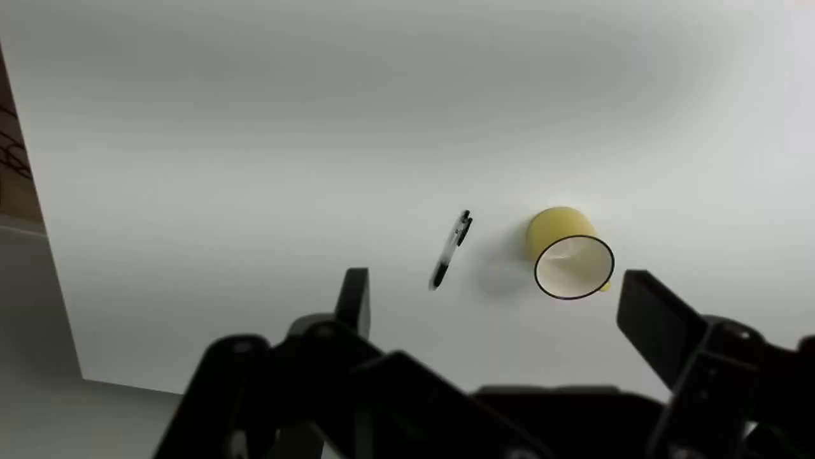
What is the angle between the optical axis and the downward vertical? 32°
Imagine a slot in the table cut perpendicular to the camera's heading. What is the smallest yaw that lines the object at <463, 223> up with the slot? 70°
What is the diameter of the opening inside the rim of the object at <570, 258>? 84 millimetres
